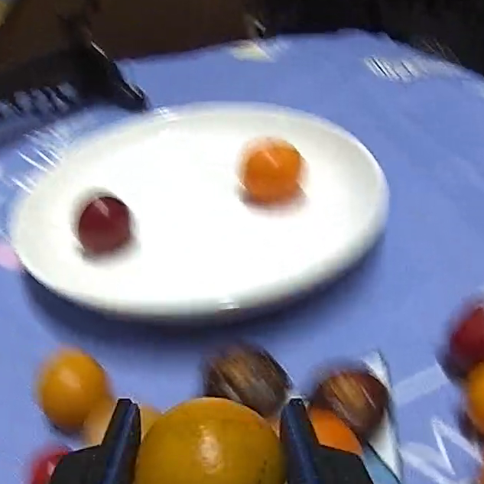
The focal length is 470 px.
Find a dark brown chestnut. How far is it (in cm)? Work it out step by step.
Position in the image: (242, 372)
Endpoints: (206, 361), (288, 392)
Apparent size = sqrt((288 - 206)^2 + (392 - 361)^2) = 88 px
Real size: about 4.0 cm
Distance = focal length * real size / apparent size = 470 * 4.0 / 88 = 21.4 cm
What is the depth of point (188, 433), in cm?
10.4
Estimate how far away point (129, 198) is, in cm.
35.7
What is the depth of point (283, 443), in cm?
11.0
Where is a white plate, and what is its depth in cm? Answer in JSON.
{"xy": [204, 251], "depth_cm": 30.0}
